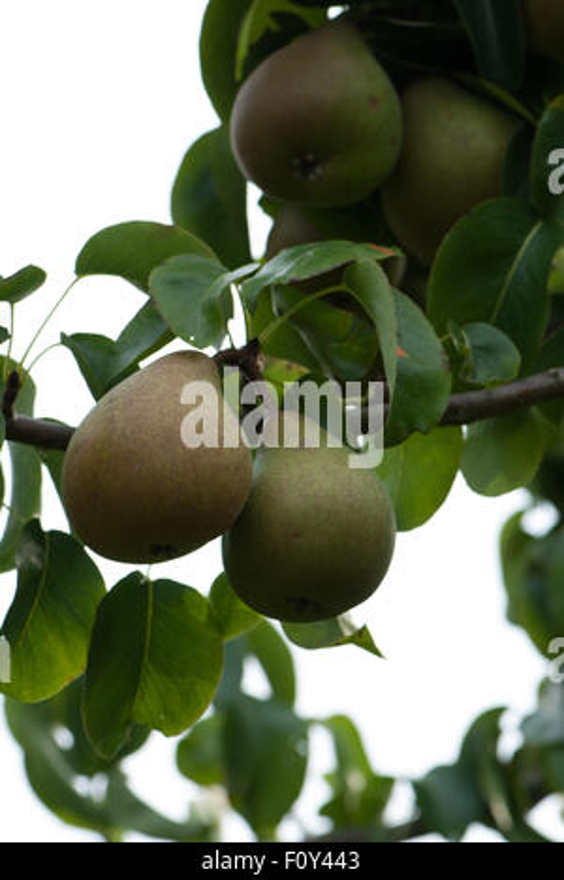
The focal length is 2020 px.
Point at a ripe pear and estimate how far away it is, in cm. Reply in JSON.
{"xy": [155, 467], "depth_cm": 61.4}
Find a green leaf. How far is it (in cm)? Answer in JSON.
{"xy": [149, 662], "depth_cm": 71.5}
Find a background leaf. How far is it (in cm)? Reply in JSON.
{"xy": [213, 198], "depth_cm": 84.5}
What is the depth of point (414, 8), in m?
0.79
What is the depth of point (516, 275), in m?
0.77
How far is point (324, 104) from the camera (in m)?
0.75
